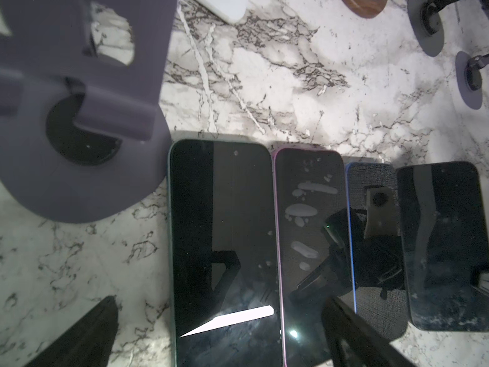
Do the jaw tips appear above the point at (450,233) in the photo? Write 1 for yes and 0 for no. 0.
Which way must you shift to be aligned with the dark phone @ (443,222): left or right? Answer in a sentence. For alignment with the dark phone @ (443,222), the direction of travel is right.
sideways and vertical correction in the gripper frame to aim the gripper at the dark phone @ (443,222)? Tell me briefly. It's 20.8 centimetres right and 2.4 centimetres down.
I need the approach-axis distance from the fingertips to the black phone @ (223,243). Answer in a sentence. Projected onto the approach axis, the distance from the fingertips to the black phone @ (223,243) comes to 3.9 centimetres.
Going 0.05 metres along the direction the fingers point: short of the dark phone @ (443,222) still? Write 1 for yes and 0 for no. 1
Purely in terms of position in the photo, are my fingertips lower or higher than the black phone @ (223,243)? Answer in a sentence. In the photo, the fingertips appear lower than the black phone @ (223,243).
